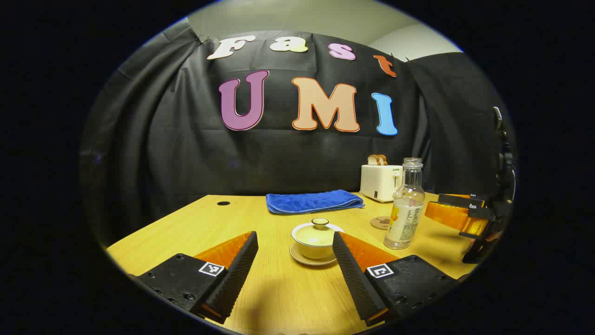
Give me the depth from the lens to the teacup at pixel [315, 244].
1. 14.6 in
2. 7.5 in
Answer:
2. 7.5 in
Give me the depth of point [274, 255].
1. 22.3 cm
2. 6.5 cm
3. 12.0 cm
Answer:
1. 22.3 cm
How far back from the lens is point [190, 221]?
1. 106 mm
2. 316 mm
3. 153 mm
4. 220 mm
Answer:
2. 316 mm
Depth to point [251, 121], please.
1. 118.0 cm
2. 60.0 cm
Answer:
2. 60.0 cm
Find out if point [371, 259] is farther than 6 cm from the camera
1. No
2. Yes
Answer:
2. Yes
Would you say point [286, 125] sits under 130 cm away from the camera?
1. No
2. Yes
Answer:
2. Yes
